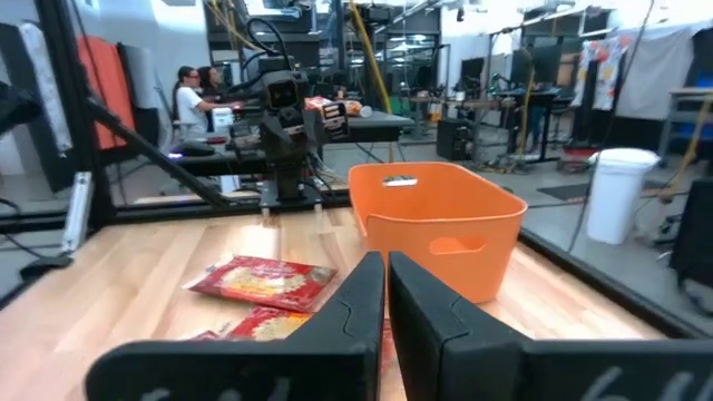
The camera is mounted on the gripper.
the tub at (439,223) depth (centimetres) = 37
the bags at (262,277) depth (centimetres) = 47
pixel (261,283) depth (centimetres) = 46
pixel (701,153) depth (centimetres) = 306
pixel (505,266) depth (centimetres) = 41
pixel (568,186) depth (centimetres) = 380
